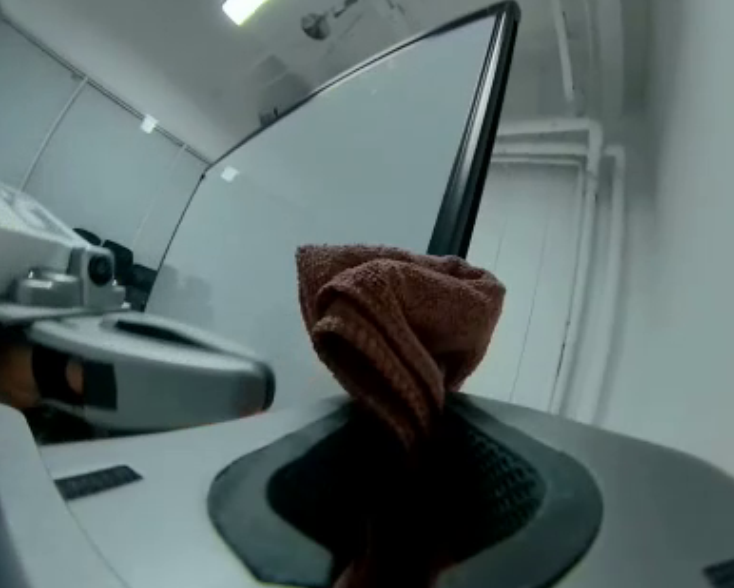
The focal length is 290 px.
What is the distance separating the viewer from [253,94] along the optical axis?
9.335 feet

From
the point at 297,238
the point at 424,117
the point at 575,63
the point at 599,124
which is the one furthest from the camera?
the point at 575,63

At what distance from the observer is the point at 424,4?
1.441 m

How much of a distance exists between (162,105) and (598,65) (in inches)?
148.18

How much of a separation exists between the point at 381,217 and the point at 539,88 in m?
2.510

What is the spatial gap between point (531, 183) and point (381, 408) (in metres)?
2.191

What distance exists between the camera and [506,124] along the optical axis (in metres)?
1.518

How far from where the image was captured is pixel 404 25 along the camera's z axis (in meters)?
1.490

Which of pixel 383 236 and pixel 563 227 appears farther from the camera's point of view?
pixel 563 227

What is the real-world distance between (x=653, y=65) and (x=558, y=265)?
4.963ft

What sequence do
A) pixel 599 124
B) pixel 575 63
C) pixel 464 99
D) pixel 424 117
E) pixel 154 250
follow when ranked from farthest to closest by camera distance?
1. pixel 154 250
2. pixel 575 63
3. pixel 599 124
4. pixel 424 117
5. pixel 464 99

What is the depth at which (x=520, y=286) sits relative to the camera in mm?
1677

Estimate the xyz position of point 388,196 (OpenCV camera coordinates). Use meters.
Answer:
(0.016, -0.073, 0.209)

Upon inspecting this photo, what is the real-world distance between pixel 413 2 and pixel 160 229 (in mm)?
3009

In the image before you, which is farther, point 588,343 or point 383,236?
point 588,343

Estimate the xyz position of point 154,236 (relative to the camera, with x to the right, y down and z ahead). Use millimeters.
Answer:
(-2108, -494, 2546)

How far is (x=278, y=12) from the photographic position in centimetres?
188.4

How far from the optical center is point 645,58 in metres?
0.960

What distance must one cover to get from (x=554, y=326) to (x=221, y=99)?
378.4 cm

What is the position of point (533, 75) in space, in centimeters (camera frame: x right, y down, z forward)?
(131.9, -176.3, 167.9)

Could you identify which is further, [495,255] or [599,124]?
[495,255]

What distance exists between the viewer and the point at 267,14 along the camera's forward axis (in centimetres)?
192.5

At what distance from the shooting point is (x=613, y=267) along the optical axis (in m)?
1.325
